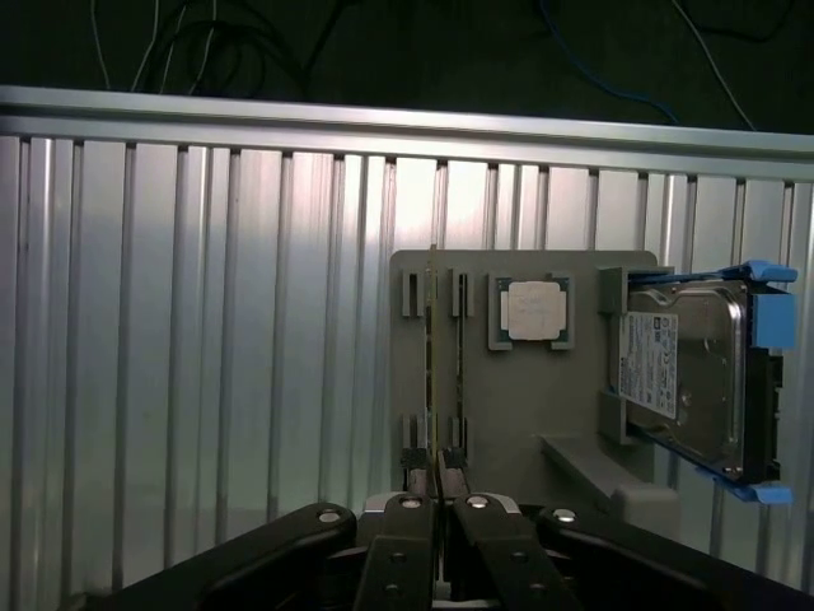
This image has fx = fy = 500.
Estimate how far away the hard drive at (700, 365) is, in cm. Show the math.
True size ≈ 10.0 cm
Endpoints: (700, 280), (700, 463)
Apparent size = 463 - 280 = 183 px
Distance from the camera = focal length * true size / apparent size = 500 * 10.0 / 183 = 27.3 cm
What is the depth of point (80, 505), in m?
0.386
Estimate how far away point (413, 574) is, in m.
0.078
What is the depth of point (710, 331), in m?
0.261
